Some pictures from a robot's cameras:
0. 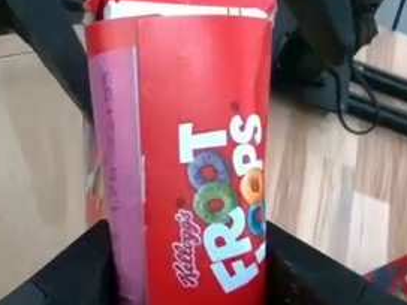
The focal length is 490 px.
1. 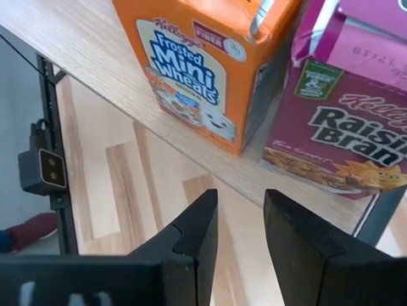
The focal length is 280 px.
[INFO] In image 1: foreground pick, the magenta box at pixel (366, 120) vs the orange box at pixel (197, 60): The magenta box
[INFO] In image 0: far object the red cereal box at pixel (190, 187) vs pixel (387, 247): Pixel (387, 247)
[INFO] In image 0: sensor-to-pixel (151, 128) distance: 8 centimeters
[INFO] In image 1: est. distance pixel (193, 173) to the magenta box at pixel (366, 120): 26 centimeters
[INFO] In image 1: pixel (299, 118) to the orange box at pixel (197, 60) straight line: 5 centimeters
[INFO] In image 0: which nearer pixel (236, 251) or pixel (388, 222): Pixel (236, 251)
